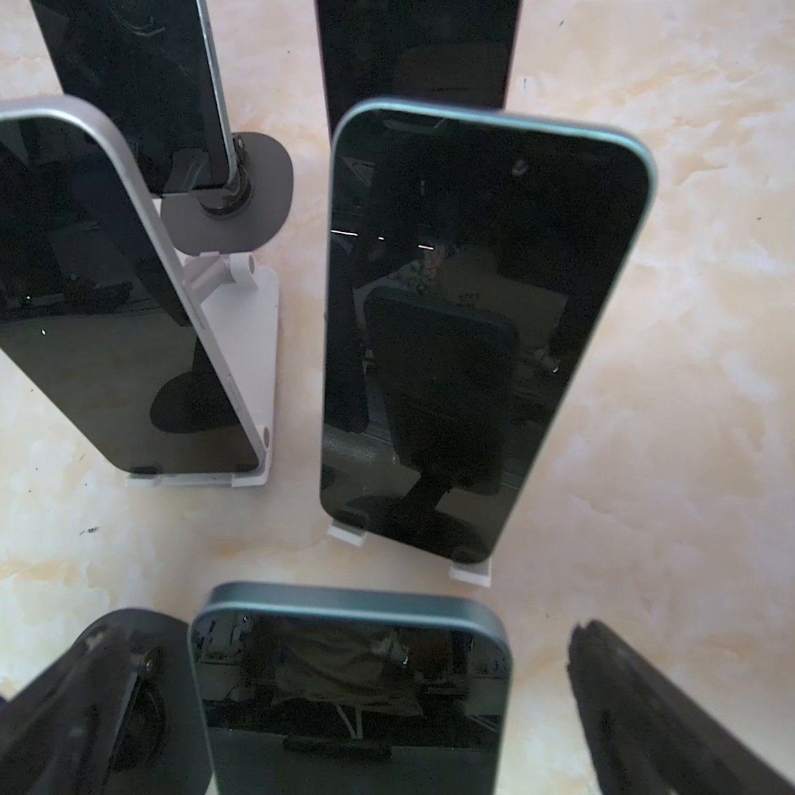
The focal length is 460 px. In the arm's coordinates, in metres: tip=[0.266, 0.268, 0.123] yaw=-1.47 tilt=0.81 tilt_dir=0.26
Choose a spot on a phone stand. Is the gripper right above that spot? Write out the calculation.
Phone stand: pixel (223, 221)
Spot straight below the gripper: (342, 648)
Offset right in the picture: about -0.087 m
Offset up in the picture: about 0.193 m
Picture right, in the arm's axes = (cos(yaw), sin(yaw)) = (cos(-1.47), sin(-1.47)) = (0.101, -0.995)
Picture up, in the arm's axes = (-sin(yaw), cos(yaw)) = (0.995, 0.101)
Move = offset right * picture right + offset up * picture up = -0.087 * (0.101, -0.995) + 0.193 * (0.995, 0.101) = (0.183, 0.106) m
New position = tip + move = (0.266, 0.268) + (0.183, 0.106) = (0.449, 0.374) m
Distance to move = sqrt(0.183^2 + 0.106^2) = 0.211 m
Lined up (within 0.02 m)? 0.211 >= 0.02, so no
